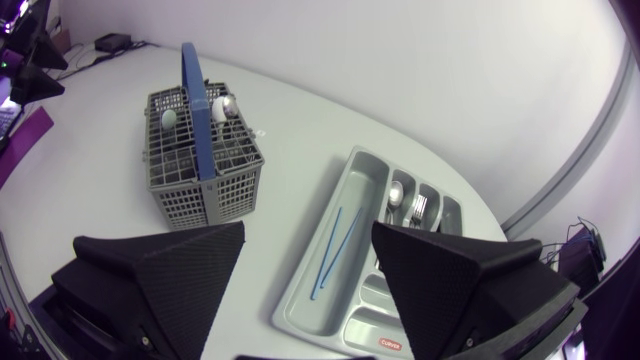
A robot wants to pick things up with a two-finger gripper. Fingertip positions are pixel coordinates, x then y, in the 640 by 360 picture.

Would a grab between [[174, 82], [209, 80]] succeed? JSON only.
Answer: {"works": true}

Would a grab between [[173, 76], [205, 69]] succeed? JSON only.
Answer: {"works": true}

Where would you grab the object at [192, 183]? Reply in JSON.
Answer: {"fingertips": [[176, 81], [205, 76]]}

